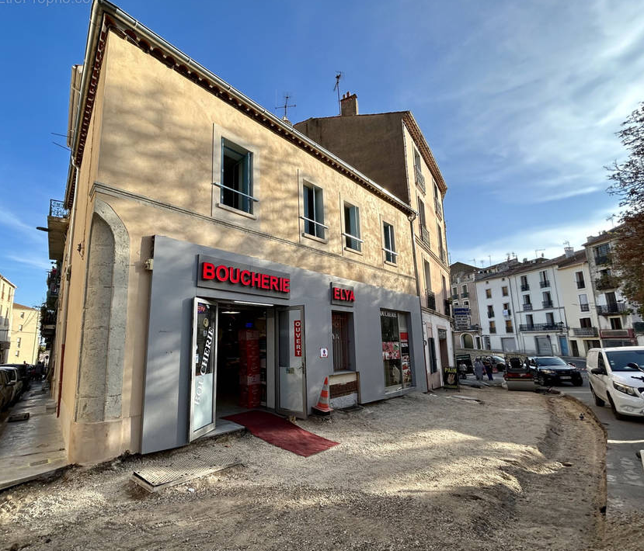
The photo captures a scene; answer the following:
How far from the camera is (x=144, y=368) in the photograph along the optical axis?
5616 mm

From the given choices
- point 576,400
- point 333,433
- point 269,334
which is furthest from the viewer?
point 576,400

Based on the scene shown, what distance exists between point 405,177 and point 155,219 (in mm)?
12304

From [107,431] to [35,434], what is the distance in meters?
3.80

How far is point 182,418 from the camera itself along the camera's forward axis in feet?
19.0

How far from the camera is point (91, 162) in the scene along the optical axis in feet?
22.8

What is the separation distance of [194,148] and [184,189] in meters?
0.99

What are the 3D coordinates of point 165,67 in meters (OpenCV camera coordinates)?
(-3.10, -4.12, 6.98)

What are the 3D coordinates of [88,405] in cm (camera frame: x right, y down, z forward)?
(-344, 192, 513)

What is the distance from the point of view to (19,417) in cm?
901

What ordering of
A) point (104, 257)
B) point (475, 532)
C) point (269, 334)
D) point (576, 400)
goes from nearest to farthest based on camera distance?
point (475, 532), point (104, 257), point (269, 334), point (576, 400)

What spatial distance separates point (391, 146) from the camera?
1632 cm

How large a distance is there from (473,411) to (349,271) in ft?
18.0

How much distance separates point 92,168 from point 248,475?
609 centimetres

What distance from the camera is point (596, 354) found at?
984 centimetres

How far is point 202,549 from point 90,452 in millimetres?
2982

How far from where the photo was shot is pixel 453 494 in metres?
4.13

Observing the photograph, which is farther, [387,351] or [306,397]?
[387,351]

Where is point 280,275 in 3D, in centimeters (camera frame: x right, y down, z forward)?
(-97, -1, 803)

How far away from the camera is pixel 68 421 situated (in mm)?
5899

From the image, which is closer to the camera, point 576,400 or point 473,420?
point 473,420

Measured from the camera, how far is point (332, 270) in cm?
1003

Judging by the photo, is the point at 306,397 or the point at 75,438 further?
the point at 306,397
